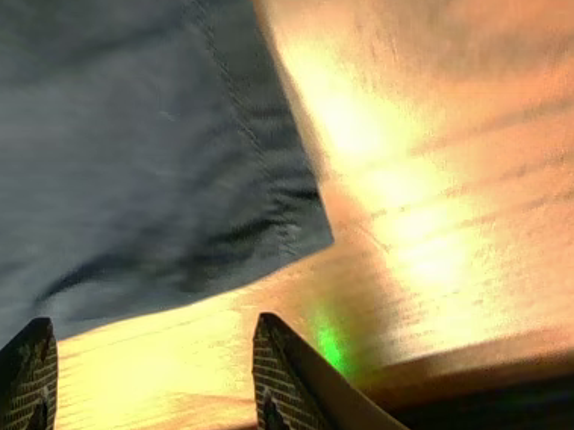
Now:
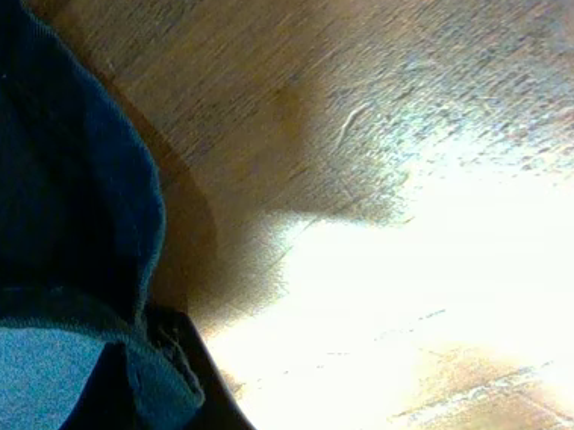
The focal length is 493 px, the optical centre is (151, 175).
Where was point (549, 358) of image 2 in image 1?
[385, 208]
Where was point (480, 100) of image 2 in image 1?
[394, 47]
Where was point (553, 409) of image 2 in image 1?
[378, 240]
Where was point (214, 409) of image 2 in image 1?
on the gripper
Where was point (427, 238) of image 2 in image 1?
[342, 127]
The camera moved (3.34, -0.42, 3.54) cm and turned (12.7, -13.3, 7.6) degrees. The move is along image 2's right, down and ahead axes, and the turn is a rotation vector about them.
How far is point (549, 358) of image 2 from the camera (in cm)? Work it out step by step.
Same point in image 1: (385, 208)
Lens distortion: small
With the camera's turn undone = (385, 208) rotated by (-12.7, 13.3, -7.6) degrees = (570, 289)
Disparity in y = 289 - 358 = -69 px
Pixels from centre = 289 - 175 = 114 px
Depth = (focal length × move down - pixels from centre × move ahead) / disparity = (493 × (-0.42) - 114 × 3.54) / (-69) = (-207.06 - 403.56) / (-69) = -610.62 / (-69) = 8.8 cm
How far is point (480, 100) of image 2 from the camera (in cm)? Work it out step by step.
Same point in image 1: (394, 47)
Lens distortion: small
With the camera's turn undone = (394, 47) rotated by (-12.7, 13.3, -7.6) degrees = (527, 106)
Disparity in x = 527 - 480 = 47 px
Pixels from centre = 527 - 151 = 376 px
Depth = (focal length × move right - pixels from centre × move ahead) / disparity = (493 × 3.34 - 376 × 3.54) / 47 = (1646.62 - 1331.04) / 47 = 315.58 / 47 = 6.7 cm
